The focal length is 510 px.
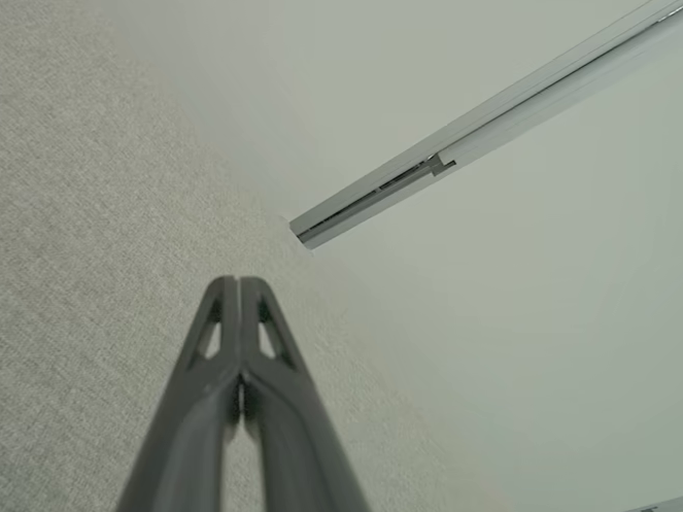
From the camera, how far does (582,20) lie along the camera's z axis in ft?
2.313

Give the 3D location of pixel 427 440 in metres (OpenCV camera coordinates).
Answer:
(0.076, 0.168, 0.480)

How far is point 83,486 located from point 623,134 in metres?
0.837

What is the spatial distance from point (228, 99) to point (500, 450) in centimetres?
94.2

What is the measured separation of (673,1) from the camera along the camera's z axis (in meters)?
0.681

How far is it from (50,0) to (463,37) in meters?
0.550

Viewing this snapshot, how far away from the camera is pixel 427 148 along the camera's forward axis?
0.796 metres

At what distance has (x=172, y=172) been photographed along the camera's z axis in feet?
1.038

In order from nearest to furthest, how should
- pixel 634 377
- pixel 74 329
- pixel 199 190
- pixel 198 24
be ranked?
1. pixel 74 329
2. pixel 199 190
3. pixel 198 24
4. pixel 634 377

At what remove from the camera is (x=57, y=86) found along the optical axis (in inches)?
9.92

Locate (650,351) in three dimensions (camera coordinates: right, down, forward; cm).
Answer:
(55.7, 17.6, 102.2)

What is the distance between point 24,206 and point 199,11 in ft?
1.907

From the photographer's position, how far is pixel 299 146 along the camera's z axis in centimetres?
78.4

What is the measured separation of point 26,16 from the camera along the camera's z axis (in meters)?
0.262

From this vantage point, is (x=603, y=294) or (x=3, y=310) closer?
(x=3, y=310)

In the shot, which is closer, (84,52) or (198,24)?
(84,52)

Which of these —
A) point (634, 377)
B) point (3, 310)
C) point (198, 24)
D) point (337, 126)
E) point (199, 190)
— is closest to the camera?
point (3, 310)

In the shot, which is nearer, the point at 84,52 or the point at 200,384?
the point at 200,384

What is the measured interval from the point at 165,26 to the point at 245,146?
8.16 inches

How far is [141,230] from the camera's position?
0.825 feet

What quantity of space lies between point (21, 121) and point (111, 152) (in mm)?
55

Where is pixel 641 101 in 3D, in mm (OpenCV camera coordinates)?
(408, -213, 767)

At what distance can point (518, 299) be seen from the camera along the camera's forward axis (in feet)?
3.115
